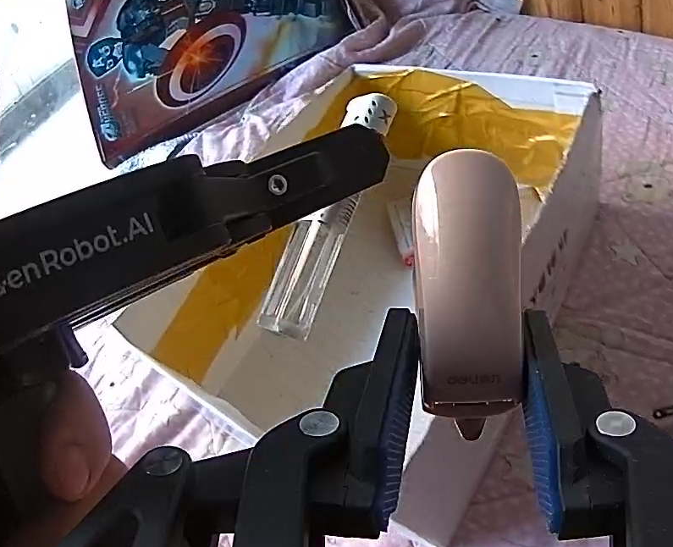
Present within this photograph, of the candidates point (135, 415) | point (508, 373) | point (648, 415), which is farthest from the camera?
point (135, 415)

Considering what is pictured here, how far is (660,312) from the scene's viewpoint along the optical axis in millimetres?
313

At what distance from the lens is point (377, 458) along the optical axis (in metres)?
0.08

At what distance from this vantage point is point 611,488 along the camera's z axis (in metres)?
0.07

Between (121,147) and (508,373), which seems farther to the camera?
(121,147)

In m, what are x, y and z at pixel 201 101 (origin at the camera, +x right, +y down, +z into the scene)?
(-0.200, -0.233, 0.700)

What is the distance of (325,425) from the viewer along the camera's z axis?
8.5 cm

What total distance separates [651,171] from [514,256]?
38.1cm

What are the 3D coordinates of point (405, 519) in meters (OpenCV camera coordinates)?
(0.026, 0.116, 0.224)

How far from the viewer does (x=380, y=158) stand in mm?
149

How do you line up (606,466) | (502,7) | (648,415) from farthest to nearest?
(502,7), (648,415), (606,466)

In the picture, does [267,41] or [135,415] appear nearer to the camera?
[135,415]

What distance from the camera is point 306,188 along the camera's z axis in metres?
0.13

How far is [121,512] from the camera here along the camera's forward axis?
6.8cm

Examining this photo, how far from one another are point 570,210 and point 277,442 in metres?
0.28

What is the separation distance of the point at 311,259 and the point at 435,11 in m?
0.66

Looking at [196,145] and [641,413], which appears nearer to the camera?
[641,413]

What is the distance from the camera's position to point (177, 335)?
0.37 meters

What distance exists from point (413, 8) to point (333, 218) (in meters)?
0.67

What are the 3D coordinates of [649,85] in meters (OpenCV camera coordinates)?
(0.332, -0.198, 0.459)

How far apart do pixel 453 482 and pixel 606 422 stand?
0.20 m

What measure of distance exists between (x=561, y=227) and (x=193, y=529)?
0.910 ft

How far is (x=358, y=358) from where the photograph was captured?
387 millimetres
